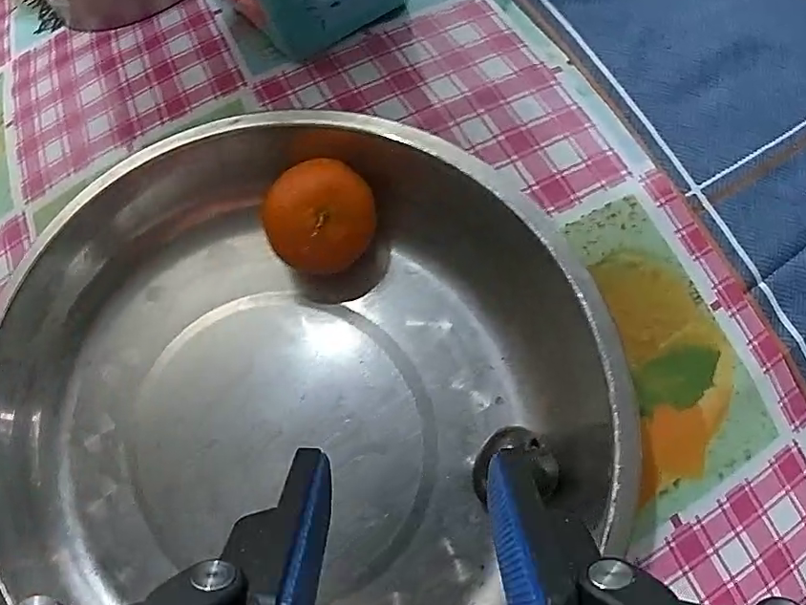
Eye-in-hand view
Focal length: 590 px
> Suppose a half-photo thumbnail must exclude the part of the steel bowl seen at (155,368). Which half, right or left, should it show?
Right.
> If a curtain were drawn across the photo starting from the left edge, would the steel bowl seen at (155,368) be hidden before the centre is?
Yes.
